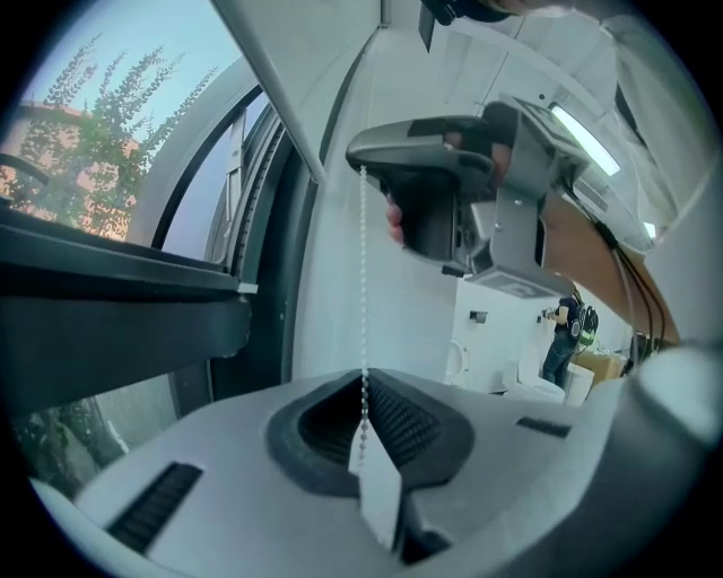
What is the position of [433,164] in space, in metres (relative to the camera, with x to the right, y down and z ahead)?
(0.047, -0.081, 0.094)

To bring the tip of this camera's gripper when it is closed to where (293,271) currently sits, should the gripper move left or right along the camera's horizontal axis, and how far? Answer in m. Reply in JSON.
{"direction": "left", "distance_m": 0.100}

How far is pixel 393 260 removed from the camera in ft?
0.773

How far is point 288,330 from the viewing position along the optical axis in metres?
0.216

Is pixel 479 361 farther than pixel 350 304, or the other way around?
pixel 479 361

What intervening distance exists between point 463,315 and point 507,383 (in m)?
1.124

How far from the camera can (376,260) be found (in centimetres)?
23.7

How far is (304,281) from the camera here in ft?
0.792

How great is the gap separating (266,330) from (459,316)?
1995 mm

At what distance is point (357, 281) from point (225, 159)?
1.046 ft

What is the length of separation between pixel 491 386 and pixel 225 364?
8.247 ft

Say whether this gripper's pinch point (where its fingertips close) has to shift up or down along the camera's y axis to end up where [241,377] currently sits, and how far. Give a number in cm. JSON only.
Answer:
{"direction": "down", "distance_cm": 8.0}

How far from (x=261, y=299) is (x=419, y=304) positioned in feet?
0.702

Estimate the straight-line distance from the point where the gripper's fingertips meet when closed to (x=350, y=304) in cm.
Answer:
13.2

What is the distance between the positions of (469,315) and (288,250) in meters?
2.060

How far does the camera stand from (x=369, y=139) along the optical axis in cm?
10.0

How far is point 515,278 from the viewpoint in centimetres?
7.3

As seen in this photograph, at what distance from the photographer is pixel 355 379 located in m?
0.095

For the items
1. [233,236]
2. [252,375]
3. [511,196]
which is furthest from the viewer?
[252,375]

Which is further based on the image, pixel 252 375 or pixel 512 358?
pixel 512 358

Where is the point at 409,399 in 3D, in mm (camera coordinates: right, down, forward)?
(21, 50, 66)

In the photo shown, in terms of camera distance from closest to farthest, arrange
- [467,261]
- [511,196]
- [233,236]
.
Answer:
[511,196] → [467,261] → [233,236]

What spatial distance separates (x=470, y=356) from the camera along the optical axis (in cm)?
168.4

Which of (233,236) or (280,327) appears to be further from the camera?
(280,327)

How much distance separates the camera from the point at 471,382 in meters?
1.630

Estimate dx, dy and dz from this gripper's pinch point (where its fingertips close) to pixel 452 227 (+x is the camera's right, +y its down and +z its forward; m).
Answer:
(0.065, -0.101, 0.015)

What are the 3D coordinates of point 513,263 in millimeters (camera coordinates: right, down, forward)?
(80, -12, 72)
